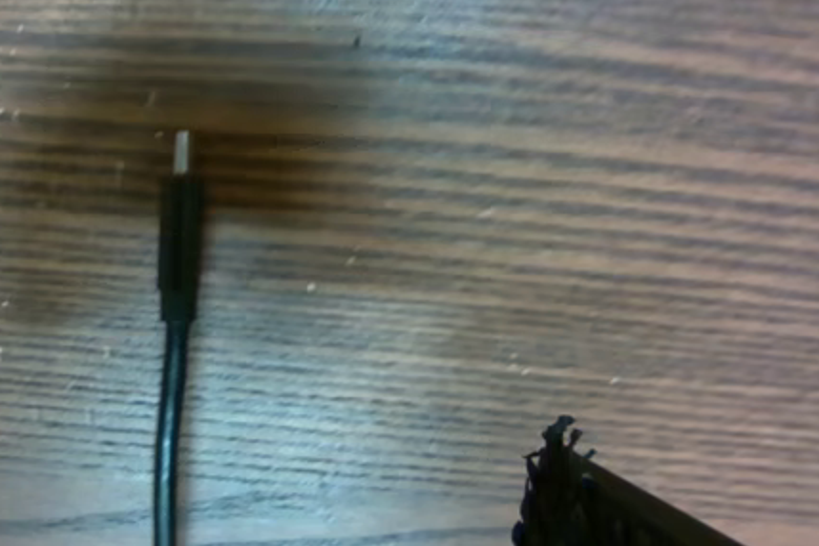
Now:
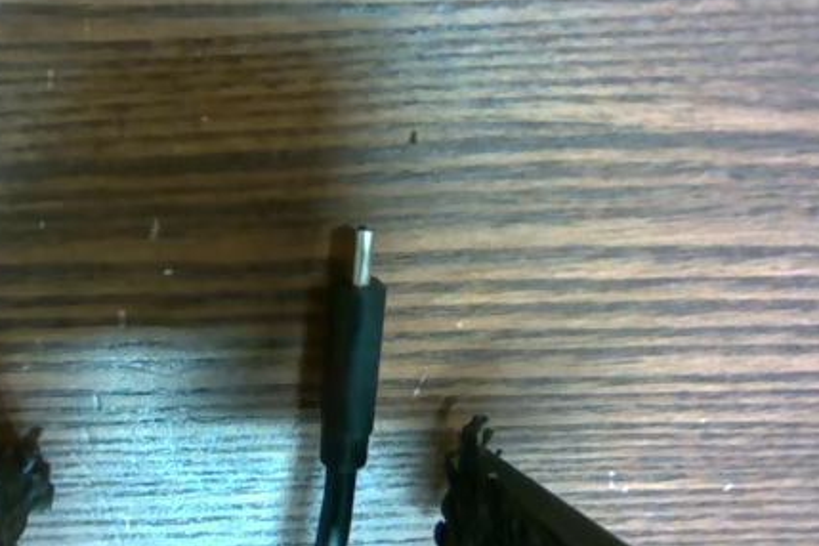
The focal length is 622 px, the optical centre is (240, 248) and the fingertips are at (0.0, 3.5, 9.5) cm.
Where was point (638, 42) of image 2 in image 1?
out of view
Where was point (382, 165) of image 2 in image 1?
[333, 63]
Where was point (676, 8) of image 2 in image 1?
out of view
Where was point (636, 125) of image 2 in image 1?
[536, 47]
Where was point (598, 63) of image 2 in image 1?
out of view
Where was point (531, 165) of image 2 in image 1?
[452, 72]
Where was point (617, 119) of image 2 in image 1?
[521, 41]
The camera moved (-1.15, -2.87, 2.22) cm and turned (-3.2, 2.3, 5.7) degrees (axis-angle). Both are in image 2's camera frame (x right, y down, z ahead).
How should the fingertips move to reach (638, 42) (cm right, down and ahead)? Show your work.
Match in image 1: out of view, so can't triangulate
Estimated depth: about 8.2 cm
Right of the camera = (x - centre x) * depth / focal length = (638 - 240) * 8.2 / 622 = 5.2 cm
Down from the camera = (y - centre y) * depth / focal length = (42 - 248) * 8.2 / 622 = -2.7 cm
Offset = (right, down, depth) - fingertips = (5.2, -2.7, 8.2) - (0.0, 3.5, 9.5) = (5.2, -6.2, -1.3) cm
Between the fingers? no
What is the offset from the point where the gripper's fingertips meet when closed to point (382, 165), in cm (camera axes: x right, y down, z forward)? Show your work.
Match in image 1: (333, 63)
Lens distortion: small
Corrected for the turn = (333, 63) rotated by (3.2, -2.3, -5.7) degrees = (288, 18)
Disparity in y = 18 - 165 = -147 px
Pixels from centre = 18 - 248 = -230 px
Depth = (focal length * move down - pixels from centre * move ahead) / disparity = (622 * (-2.87) - (-230) * 2.22) / (-147) = (-1785.14 - (-510.6)) / (-147) = -1274.54 / (-147) = 8.7 cm
Right of the camera = (x - centre x) * depth / focal length = (382 - 240) * 8.7 / 622 = 2.0 cm
Down from the camera = (y - centre y) * depth / focal length = (165 - 248) * 8.7 / 622 = -1.2 cm
Offset = (right, down, depth) - fingertips = (2.0, -1.2, 8.7) - (0.0, 3.5, 9.5) = (2.0, -4.7, -0.8) cm
Between the fingers? no
